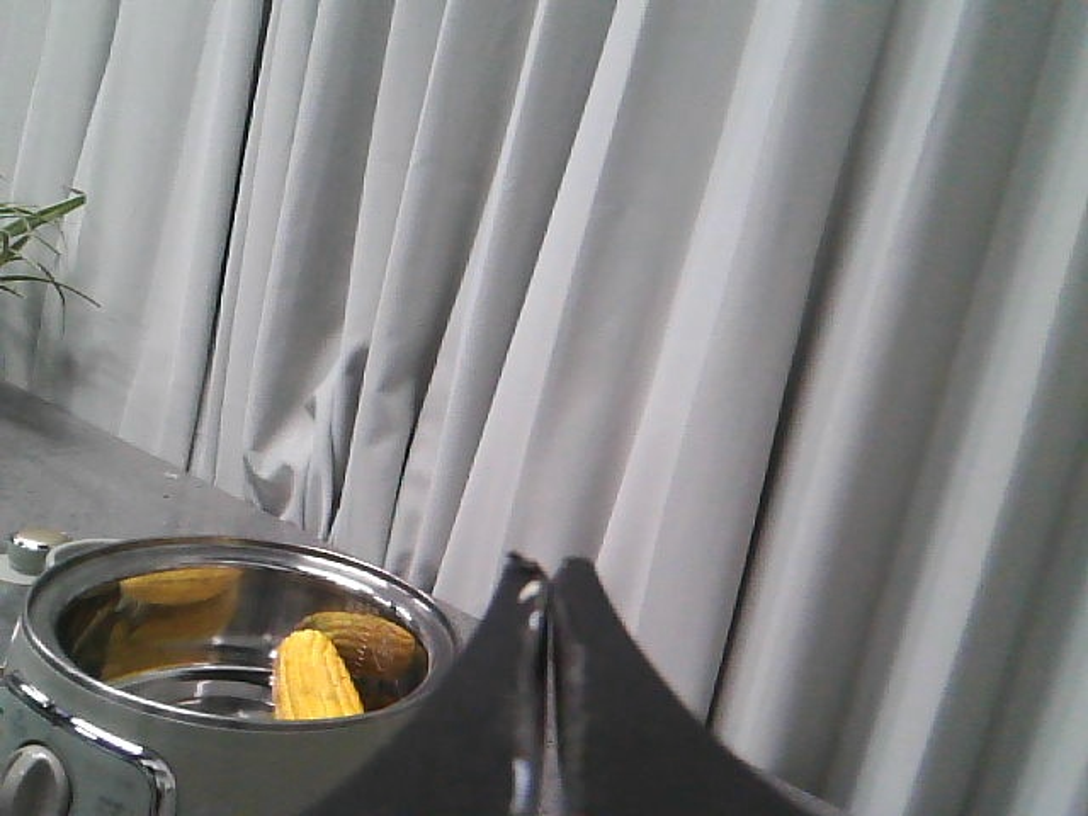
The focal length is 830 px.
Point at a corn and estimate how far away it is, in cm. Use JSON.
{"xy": [311, 684], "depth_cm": 49.6}
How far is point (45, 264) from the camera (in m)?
1.309
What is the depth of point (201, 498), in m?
1.050
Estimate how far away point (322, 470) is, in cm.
102.0
